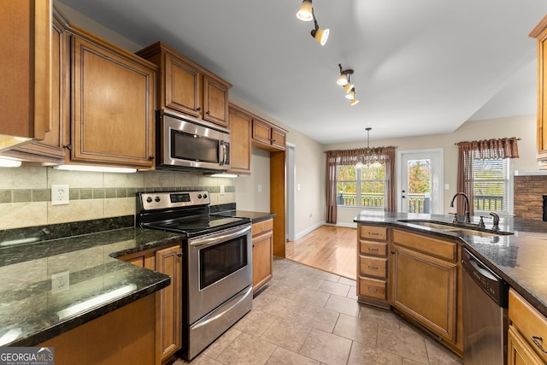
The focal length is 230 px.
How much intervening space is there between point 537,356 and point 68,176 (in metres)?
2.48

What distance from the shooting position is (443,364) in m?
1.59

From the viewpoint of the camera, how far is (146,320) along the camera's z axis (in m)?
0.90

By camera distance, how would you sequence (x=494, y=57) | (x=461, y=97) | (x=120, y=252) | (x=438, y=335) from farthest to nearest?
(x=461, y=97)
(x=494, y=57)
(x=438, y=335)
(x=120, y=252)

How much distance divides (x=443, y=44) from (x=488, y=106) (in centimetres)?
354

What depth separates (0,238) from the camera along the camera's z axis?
4.00ft

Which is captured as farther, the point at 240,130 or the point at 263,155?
the point at 263,155

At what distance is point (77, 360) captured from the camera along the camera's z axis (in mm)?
715

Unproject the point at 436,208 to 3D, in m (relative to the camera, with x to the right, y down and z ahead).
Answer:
(3.87, 0.61, 5.40)

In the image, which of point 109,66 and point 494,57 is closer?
point 109,66

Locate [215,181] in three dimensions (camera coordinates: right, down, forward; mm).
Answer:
(-697, -10, 2748)

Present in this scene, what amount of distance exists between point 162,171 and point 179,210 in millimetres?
391

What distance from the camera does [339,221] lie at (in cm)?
664

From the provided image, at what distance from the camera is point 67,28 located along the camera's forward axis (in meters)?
1.27

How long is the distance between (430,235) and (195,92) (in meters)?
2.28

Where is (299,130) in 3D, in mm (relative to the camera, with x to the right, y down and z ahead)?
(583, -1166, 5082)

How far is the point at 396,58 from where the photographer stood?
2191 mm

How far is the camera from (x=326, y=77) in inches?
101

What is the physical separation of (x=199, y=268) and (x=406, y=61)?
2.67 meters

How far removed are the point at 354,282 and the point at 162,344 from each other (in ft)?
7.44

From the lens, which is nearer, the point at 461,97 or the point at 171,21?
the point at 171,21

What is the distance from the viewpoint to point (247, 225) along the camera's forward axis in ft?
7.25

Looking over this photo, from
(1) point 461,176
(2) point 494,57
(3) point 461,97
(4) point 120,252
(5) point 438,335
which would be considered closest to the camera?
(4) point 120,252
